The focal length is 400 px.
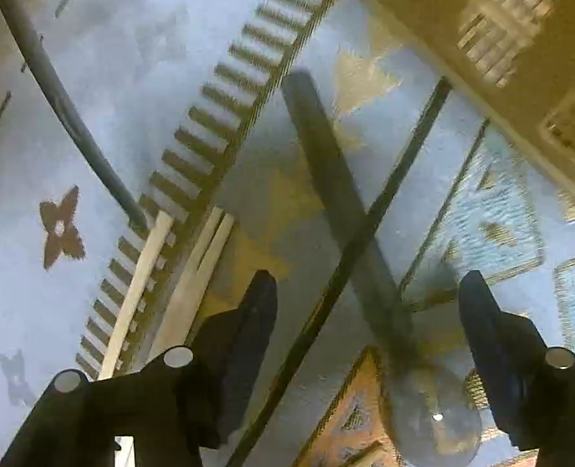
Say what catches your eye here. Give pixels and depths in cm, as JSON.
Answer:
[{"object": "thin dark stick", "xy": [373, 218], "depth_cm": 13.5}, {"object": "cloth", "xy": [147, 37], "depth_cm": 16.7}]

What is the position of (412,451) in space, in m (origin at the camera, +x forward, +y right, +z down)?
(0.126, 0.041, 0.082)

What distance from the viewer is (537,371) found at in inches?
2.74

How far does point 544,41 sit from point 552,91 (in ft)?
0.057

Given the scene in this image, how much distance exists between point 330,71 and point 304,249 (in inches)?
2.66

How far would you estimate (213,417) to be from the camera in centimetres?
7.8

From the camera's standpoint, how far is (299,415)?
5.39 inches

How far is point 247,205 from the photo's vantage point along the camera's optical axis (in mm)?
147

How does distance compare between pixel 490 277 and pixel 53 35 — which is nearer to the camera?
pixel 490 277

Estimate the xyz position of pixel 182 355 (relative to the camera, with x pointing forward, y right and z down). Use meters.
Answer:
(0.088, -0.025, 0.028)

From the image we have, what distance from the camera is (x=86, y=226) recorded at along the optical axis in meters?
0.166

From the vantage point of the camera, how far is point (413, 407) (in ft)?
0.417

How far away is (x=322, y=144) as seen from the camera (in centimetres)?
14.1

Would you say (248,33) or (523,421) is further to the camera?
(248,33)

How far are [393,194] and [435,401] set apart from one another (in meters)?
0.076

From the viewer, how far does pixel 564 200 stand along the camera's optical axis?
11.7cm

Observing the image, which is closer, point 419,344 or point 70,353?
point 419,344
